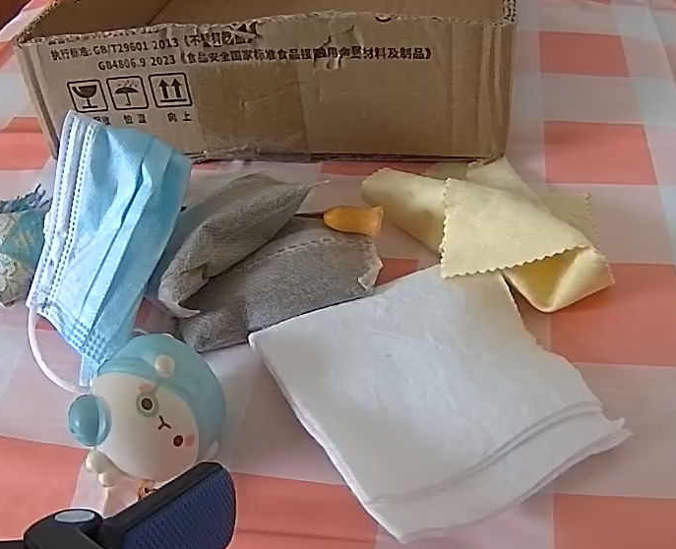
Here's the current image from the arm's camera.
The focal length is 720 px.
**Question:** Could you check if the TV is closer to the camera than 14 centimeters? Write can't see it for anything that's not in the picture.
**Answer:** can't see it

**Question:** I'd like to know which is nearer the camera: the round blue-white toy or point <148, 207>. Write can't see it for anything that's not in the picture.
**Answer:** the round blue-white toy

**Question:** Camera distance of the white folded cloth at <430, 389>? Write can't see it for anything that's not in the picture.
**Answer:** 24.1 centimeters

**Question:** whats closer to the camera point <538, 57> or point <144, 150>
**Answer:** point <144, 150>

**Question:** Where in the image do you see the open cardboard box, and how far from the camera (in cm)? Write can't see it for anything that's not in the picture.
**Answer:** <302, 93>, 33.9 centimeters

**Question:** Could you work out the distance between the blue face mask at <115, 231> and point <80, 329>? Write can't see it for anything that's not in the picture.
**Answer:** 4.0 centimeters

